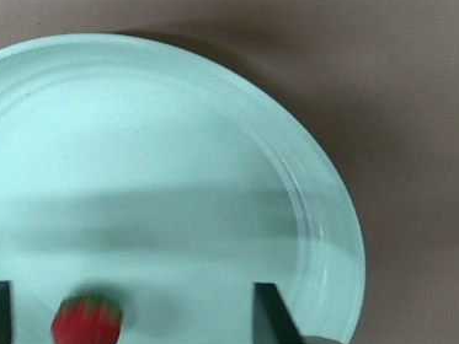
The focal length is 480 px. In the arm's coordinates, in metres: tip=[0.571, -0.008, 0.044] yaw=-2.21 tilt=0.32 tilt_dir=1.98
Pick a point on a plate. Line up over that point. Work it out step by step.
Plate: at (134, 136)
Spot straight below the gripper: (155, 223)
Gap right in the image: about -0.008 m
Gap up in the image: about 0.040 m
Image right, in the arm's axes = (cos(yaw), sin(yaw)) = (cos(-2.21), sin(-2.21)) = (-0.597, -0.803)
Image up, in the arm's axes = (-sin(yaw), cos(yaw)) = (0.803, -0.597)
Move = gap right * image right + gap up * image up = -0.008 * (-0.597, -0.803) + 0.040 * (0.803, -0.597) = (0.037, -0.017) m
New position = tip + move = (0.571, -0.008) + (0.037, -0.017) = (0.608, -0.025) m
Length of the move = sqrt(0.037^2 + (-0.017)^2) = 0.041 m
Lined up before the move (within 0.02 m)? 0.041 >= 0.02, so no
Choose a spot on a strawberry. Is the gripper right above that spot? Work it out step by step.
Strawberry: at (86, 336)
Spot straight below the gripper: (155, 223)
Gap right in the image: about -0.029 m
Gap up in the image: about -0.049 m
Image right, in the arm's axes = (cos(yaw), sin(yaw)) = (cos(-2.21), sin(-2.21)) = (-0.597, -0.803)
Image up, in the arm's axes = (-sin(yaw), cos(yaw)) = (0.803, -0.597)
Move = gap right * image right + gap up * image up = -0.029 * (-0.597, -0.803) + (-0.049) * (0.803, -0.597) = (-0.022, 0.053) m
New position = tip + move = (0.571, -0.008) + (-0.022, 0.053) = (0.549, 0.045) m
Length of the move = sqrt((-0.022)^2 + 0.053^2) = 0.057 m
Lined up (within 0.02 m)? 0.057 >= 0.02, so no
